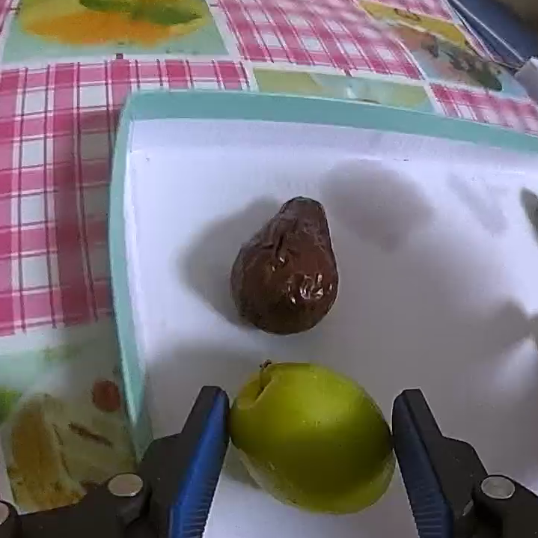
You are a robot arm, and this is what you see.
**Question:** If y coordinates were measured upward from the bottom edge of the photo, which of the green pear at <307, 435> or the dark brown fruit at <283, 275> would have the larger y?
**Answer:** The dark brown fruit.

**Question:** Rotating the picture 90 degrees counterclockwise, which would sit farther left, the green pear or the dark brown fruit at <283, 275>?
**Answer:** The dark brown fruit.

